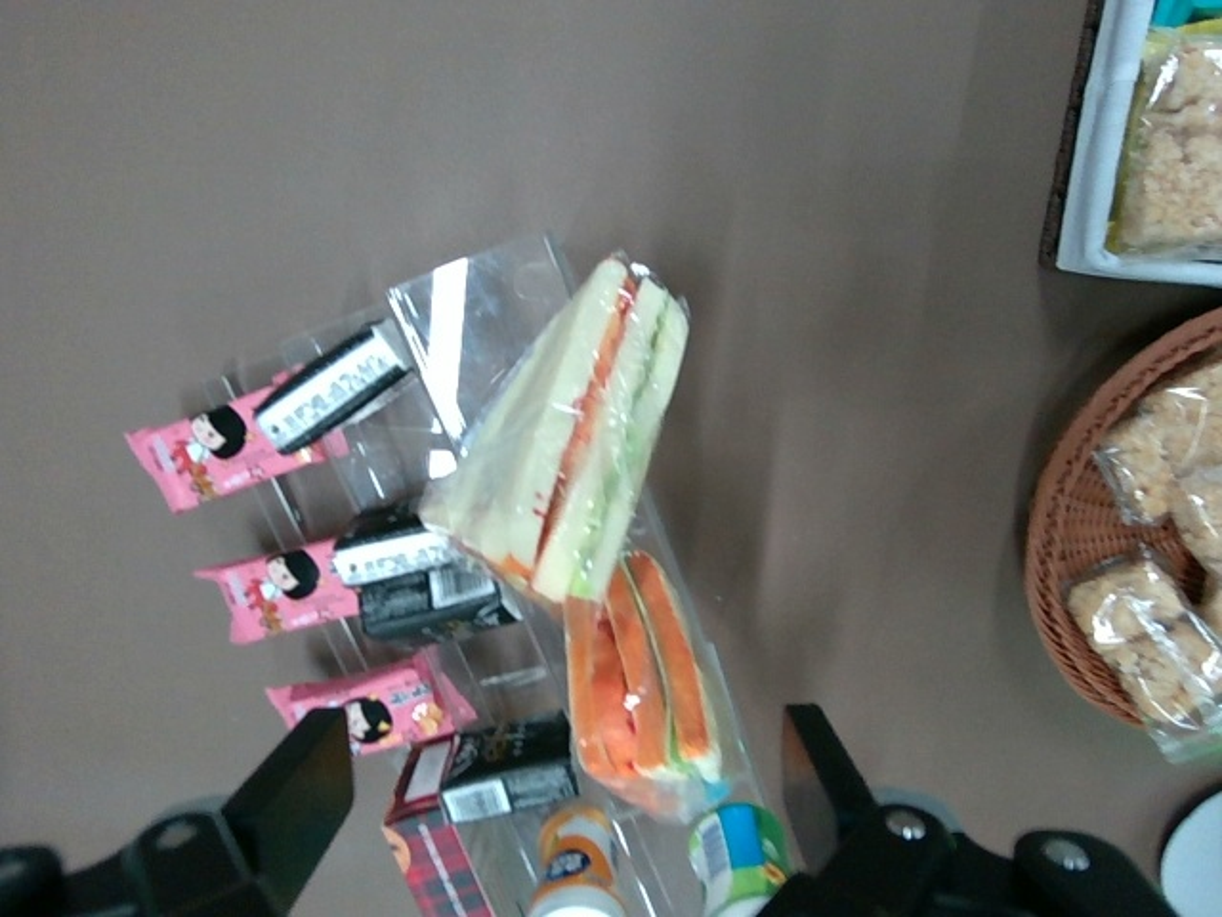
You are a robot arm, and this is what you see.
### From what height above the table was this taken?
48.1 centimeters

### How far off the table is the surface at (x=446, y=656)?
4.9 centimeters

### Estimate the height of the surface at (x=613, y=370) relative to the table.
19.9 centimeters

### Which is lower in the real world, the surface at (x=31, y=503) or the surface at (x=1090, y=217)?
the surface at (x=31, y=503)

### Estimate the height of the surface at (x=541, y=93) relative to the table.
0.0 centimeters

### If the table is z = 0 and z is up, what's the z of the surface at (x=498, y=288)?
14.9 centimeters

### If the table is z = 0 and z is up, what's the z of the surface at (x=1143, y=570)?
5.1 centimeters

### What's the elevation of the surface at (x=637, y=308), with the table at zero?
17.1 centimeters

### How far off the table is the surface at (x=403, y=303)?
14.9 centimeters

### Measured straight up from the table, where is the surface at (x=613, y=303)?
17.6 centimeters

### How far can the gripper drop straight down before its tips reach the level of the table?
34.3 centimeters

